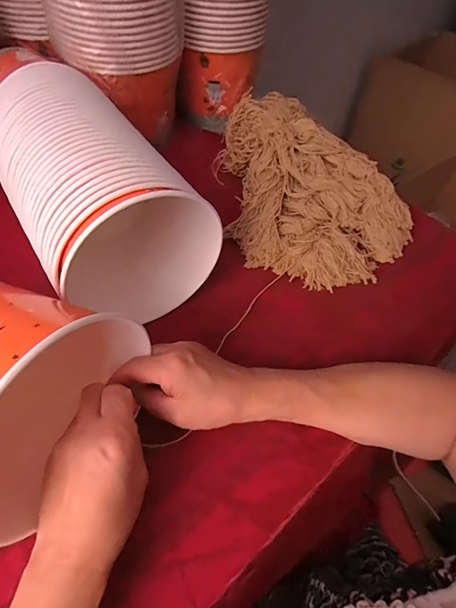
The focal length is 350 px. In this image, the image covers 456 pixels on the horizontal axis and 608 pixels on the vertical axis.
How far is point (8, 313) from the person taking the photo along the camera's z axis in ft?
0.747

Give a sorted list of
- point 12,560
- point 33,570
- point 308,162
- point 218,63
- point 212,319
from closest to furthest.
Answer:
point 33,570 < point 12,560 < point 212,319 < point 308,162 < point 218,63

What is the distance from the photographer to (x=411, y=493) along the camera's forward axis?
599 millimetres

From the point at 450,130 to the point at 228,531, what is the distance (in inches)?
46.32

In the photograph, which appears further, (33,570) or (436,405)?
(436,405)

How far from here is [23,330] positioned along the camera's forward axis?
0.213 metres

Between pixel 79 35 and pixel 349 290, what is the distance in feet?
1.505

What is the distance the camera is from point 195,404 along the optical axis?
0.935 feet

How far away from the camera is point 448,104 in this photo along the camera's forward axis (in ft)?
3.050

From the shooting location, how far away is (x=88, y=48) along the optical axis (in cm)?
43.7

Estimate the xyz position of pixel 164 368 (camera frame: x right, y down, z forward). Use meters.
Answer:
(-0.052, 0.052, 0.283)

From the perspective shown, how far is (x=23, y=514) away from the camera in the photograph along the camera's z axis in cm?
23.8

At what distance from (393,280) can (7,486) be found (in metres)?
0.448

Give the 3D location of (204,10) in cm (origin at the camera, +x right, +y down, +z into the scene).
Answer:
(-3.4, -41.6, 49.6)

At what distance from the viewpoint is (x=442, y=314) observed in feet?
1.448

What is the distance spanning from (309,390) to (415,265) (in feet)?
0.889

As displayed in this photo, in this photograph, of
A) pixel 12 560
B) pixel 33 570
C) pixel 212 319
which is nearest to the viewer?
pixel 33 570

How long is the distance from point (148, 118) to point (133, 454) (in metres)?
0.473

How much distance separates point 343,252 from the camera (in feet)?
1.478

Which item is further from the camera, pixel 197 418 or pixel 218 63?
pixel 218 63

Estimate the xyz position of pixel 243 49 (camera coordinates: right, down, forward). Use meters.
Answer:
(0.024, -0.389, 0.534)

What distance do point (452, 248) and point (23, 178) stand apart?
20.93 inches

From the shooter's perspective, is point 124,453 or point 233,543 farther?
point 233,543
